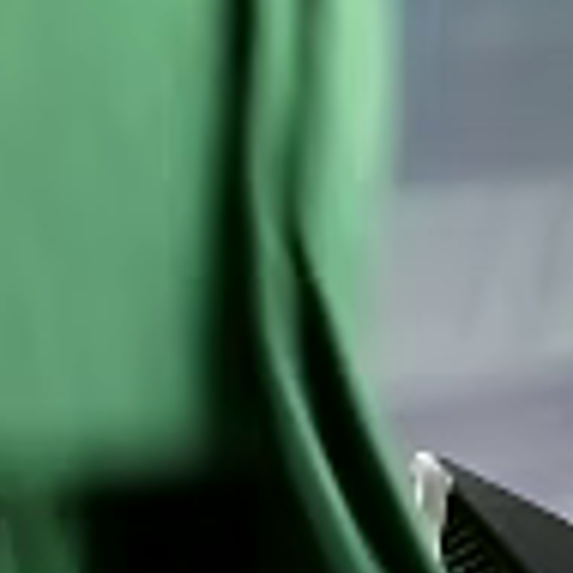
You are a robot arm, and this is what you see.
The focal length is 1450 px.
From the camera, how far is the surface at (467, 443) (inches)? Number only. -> 12.0
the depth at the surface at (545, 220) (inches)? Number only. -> 11.6
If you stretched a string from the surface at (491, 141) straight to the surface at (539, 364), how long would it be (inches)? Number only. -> 2.2
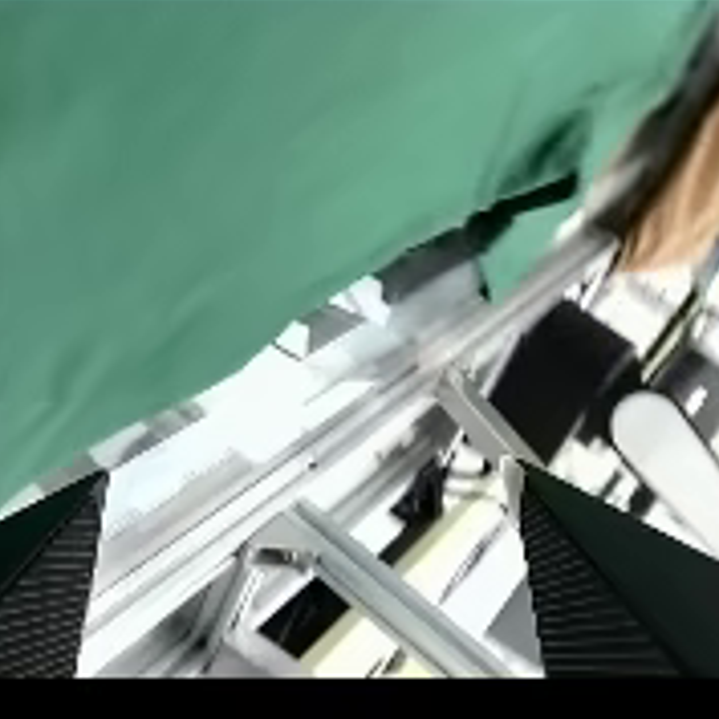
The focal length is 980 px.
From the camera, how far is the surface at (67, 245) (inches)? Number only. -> 9.6
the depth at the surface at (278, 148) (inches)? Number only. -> 12.0
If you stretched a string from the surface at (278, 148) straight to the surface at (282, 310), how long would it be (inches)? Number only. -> 3.5
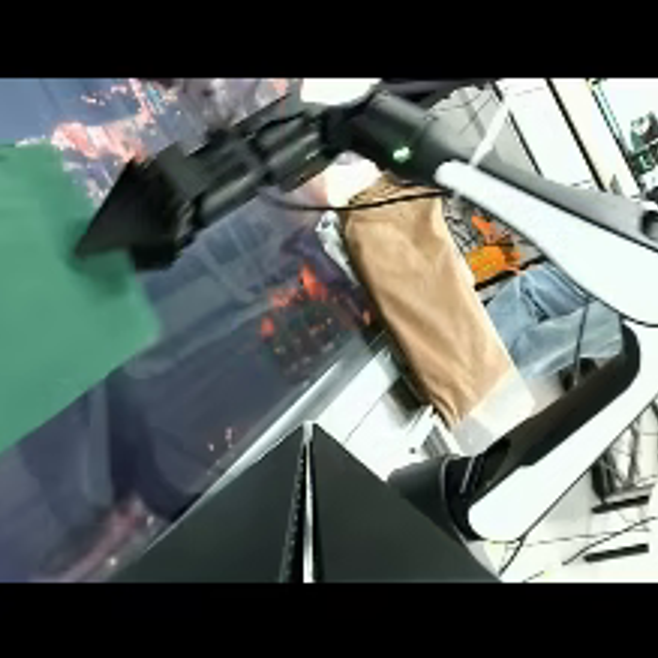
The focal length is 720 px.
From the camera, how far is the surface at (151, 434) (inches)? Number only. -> 22.4
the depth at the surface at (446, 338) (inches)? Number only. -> 36.0
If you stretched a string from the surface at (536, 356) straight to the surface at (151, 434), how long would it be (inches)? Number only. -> 64.5
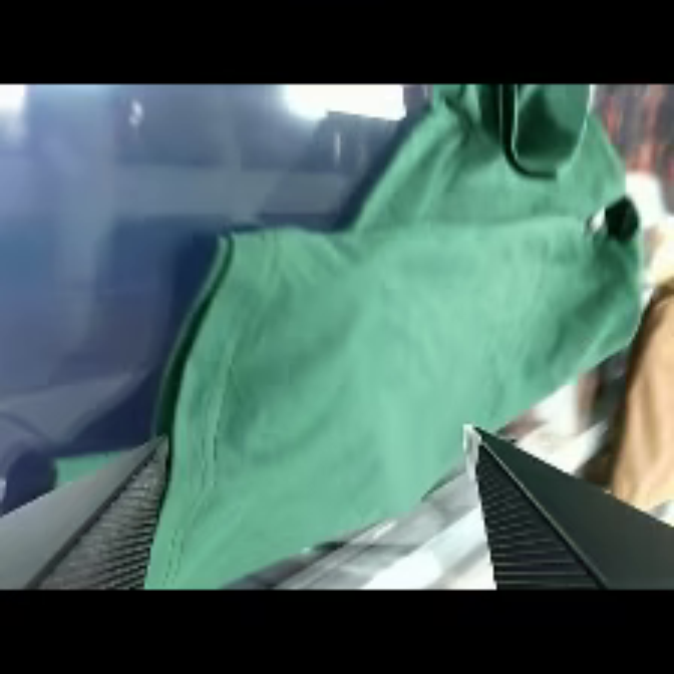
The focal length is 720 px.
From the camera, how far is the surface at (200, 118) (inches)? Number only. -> 12.3
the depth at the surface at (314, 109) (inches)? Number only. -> 14.4
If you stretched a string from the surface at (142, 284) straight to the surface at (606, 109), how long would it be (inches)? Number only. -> 20.8
